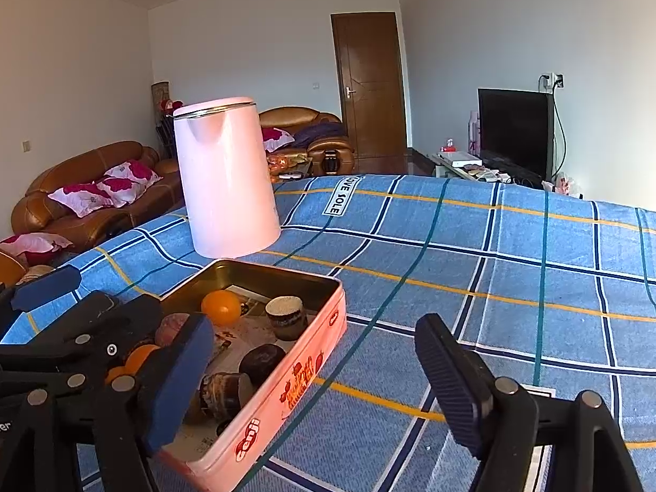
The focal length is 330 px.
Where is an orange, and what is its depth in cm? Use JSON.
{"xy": [221, 304], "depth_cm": 30.0}
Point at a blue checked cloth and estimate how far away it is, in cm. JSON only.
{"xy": [569, 295], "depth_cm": 26.5}
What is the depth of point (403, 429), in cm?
18.3
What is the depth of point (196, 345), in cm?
9.8
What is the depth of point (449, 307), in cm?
29.3
